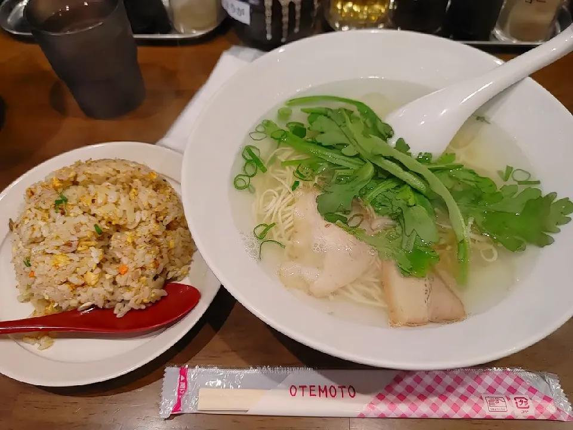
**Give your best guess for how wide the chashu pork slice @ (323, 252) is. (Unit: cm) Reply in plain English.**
Side to side, the width of the chashu pork slice @ (323, 252) is about 4.7 cm.

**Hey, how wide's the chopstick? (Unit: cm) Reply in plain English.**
To fit around the chopstick, the fingers should spread 1.2 cm.

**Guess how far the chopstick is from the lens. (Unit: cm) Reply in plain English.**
The distance between the lens and the chopstick is 31.2 cm.

